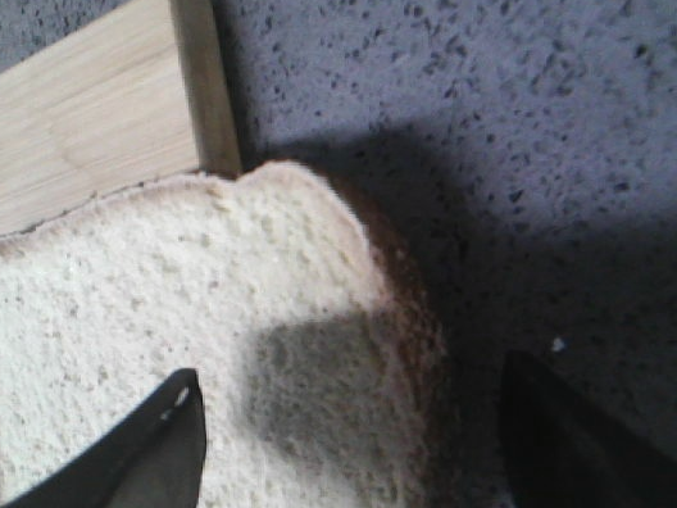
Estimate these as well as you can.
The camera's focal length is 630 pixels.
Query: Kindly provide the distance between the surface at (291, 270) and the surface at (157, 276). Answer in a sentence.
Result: Measured point to point, the surface at (291, 270) and the surface at (157, 276) are 39 mm apart.
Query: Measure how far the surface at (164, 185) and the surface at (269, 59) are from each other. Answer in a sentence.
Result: distance from the surface at (164, 185) to the surface at (269, 59) is roughly 51 mm
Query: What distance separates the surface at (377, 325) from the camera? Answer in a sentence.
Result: Seen from the camera, the surface at (377, 325) lies at a depth of 123 mm.
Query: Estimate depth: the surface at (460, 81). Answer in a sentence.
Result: The camera is separated from the surface at (460, 81) by 147 mm.
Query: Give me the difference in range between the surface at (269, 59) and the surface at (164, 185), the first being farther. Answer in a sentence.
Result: With the surface at (164, 185) set to zero depth, the surface at (269, 59) sits at 25 mm.
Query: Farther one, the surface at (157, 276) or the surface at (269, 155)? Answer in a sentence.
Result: Depth comparison of the surface at (157, 276) and the surface at (269, 155): the farther is the surface at (269, 155).
